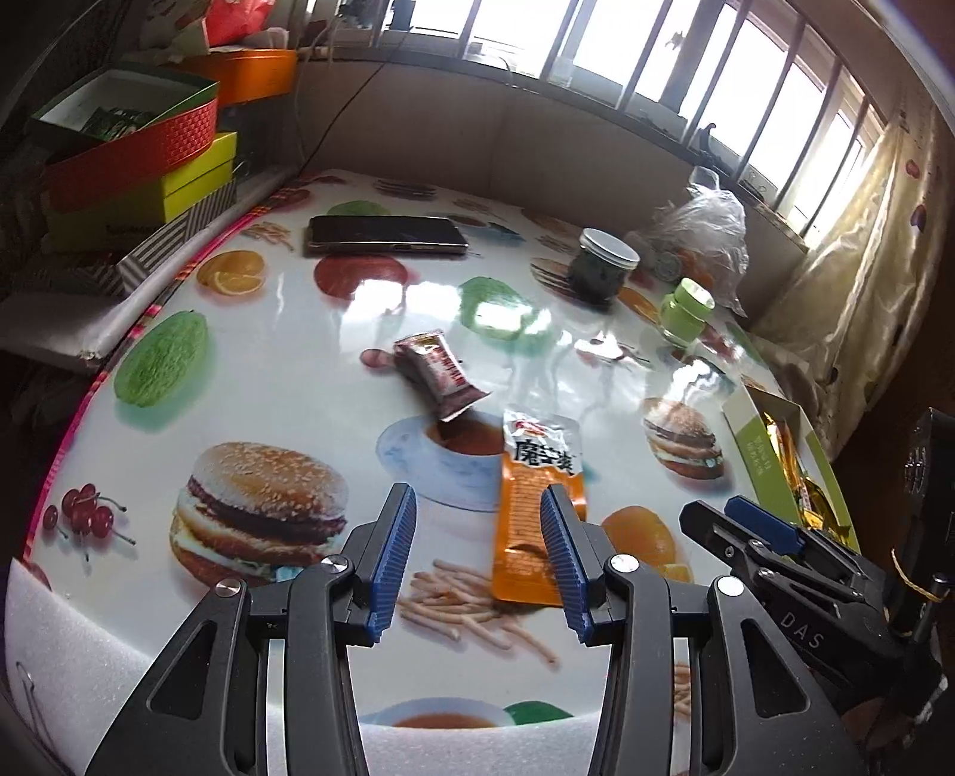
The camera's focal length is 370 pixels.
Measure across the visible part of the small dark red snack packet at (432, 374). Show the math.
Actual size ~ 3.2 cm
Edge pixels: (415, 387), (455, 358)
Size in pixels = sqrt((455 - 415)**2 + (387 - 358)**2) = 49 px
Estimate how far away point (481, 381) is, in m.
0.248
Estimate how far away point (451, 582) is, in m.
0.158
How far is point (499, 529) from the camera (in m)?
0.177
